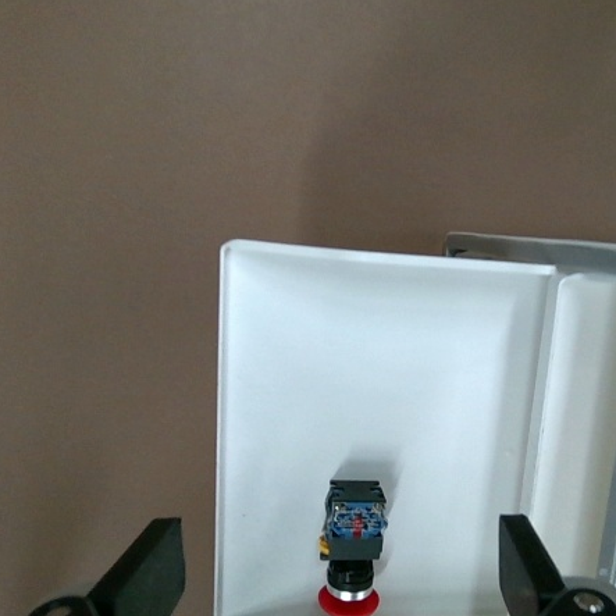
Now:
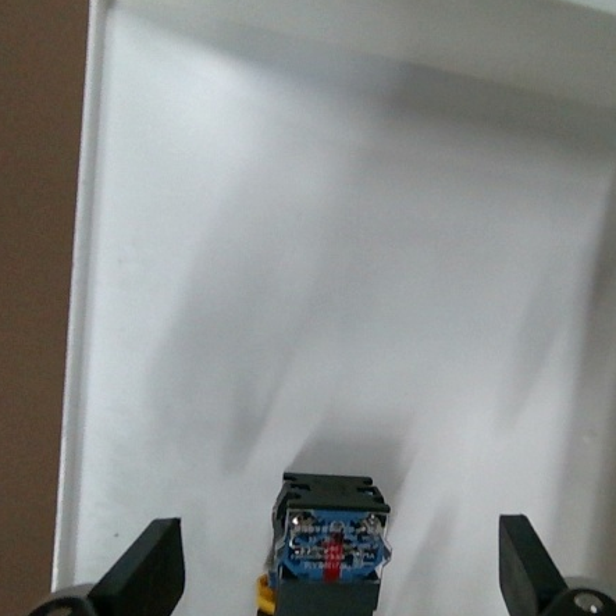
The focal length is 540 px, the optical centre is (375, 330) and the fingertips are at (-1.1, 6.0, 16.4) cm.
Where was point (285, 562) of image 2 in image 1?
[333, 528]
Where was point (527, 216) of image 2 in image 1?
[461, 335]
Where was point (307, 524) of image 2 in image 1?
[343, 509]
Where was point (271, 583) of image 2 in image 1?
[326, 539]
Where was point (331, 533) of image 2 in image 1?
[356, 513]
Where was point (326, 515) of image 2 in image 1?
[352, 504]
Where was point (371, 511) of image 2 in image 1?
[376, 501]
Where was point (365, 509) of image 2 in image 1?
[372, 501]
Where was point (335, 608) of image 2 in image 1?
[360, 551]
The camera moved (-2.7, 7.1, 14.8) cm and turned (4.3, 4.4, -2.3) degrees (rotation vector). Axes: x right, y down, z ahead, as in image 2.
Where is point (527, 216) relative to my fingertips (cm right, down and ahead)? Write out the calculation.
In image 1: (461, 335)
Lens distortion: small
With the camera's turn undone = (461, 335) rotated by (-4.3, -4.4, 2.3) degrees = (418, 378)
Disparity in y = 378 − 216 = 162 px
Pixels from centre = 378 − 330 = 48 px
Depth = (focal length × move down − pixels from centre × move ahead) ÷ disparity = (540 × 7.1 − 48 × 14.8) ÷ 162 = (3834 − 710.4) ÷ 162 = 3123.6 ÷ 162 = 19.3 cm
Right of the camera = (x − centre x) × depth ÷ focal length = (527 − 375) × 19.3 ÷ 540 = 5.4 cm
Down from the camera = (y − centre y) × depth ÷ focal length = (216 − 330) × 19.3 ÷ 540 = -4.1 cm
Offset = (right, down, depth) − fingertips = (5.4, -4.1, 19.3) − (-1.1, 6.0, 16.4) = (6.5, -10.1, 2.9) cm
Between the fingers? no
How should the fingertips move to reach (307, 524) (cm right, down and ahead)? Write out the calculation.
In image 1: (343, 509)
Lens distortion: small
With the camera's turn undone = (343, 509) rotated by (-4.3, -4.4, 2.3) degrees = (291, 555)
Disparity in y = 555 − 524 = 31 px
Pixels from centre = 555 − 330 = 225 px
Depth = (focal length × move down − pixels from centre × move ahead) ÷ disparity = (540 × 7.1 − 225 × 14.8) ÷ 31 = (3834 − 3330) ÷ 31 = 504 ÷ 31 = 16.3 cm
Right of the camera = (x − centre x) × depth ÷ focal length = (307 − 375) × 16.3 ÷ 540 = -2.1 cm
Down from the camera = (y − centre y) × depth ÷ focal length = (524 − 330) × 16.3 ÷ 540 = 5.9 cm
Offset = (right, down, depth) − fingertips = (-2.1, 5.9, 16.3) − (-1.1, 6.0, 16.4) = (-1.0, -0.1, -0.1) cm
Between the fingers? yes
